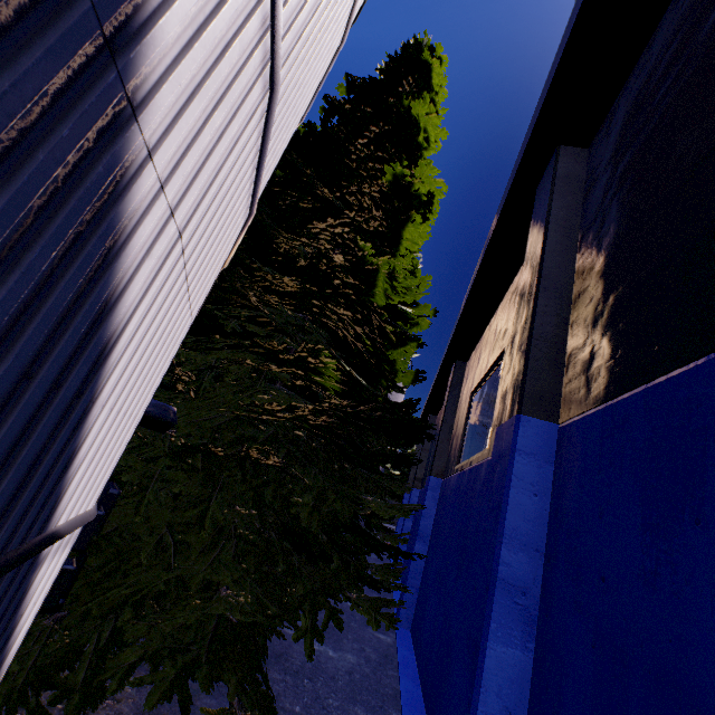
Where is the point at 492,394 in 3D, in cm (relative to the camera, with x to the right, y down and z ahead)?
(353, 98, 937)

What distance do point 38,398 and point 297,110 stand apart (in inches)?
152

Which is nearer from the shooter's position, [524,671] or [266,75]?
[266,75]

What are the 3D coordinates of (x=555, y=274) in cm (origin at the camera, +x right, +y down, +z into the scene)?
(293, -123, 528)

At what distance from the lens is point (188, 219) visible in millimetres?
2004

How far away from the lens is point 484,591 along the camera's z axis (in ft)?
13.2

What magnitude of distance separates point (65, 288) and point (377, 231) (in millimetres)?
7113

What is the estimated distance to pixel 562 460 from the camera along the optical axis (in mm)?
4094

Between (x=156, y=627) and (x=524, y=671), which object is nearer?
(x=524, y=671)

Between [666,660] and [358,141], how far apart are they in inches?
410

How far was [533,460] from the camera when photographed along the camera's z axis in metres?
4.32

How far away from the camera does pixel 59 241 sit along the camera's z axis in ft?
3.90

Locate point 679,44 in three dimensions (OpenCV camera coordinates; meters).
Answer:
(3.50, -3.40, 3.88)

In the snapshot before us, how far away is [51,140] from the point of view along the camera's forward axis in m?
1.03

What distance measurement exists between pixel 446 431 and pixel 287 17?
45.0 feet

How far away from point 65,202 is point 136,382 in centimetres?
154

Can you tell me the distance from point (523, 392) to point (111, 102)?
187 inches

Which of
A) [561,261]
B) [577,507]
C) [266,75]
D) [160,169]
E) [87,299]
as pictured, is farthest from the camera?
[561,261]

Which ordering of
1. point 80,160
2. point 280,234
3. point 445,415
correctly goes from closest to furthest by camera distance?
point 80,160, point 280,234, point 445,415

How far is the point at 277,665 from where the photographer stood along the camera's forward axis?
7.26 metres

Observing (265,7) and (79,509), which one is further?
(79,509)

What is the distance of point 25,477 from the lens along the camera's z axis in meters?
1.47

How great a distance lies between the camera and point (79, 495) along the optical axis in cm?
228
